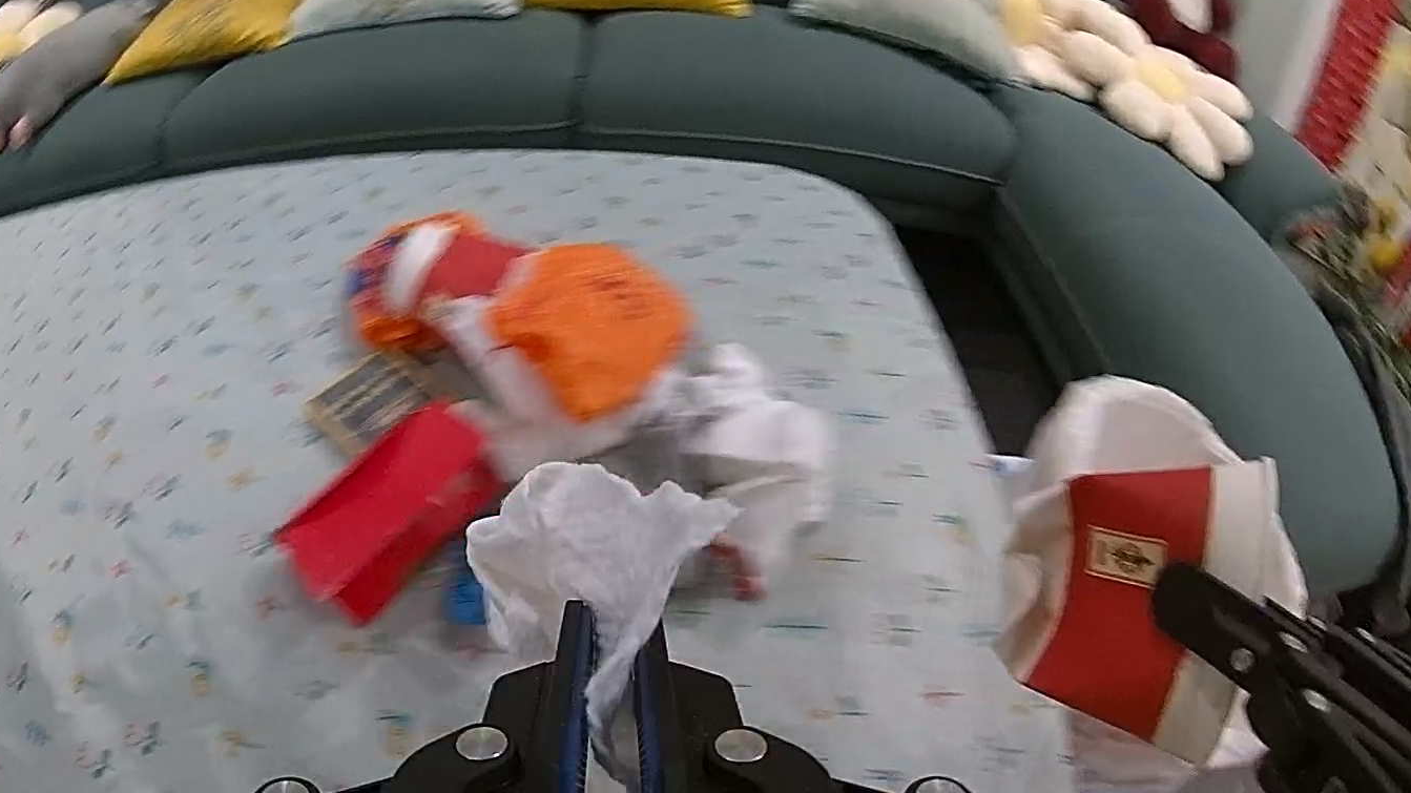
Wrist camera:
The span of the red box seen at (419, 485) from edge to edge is 4.9 centimeters.
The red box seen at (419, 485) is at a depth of 23.3 centimeters.
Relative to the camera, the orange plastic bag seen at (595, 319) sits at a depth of 26.3 centimeters.
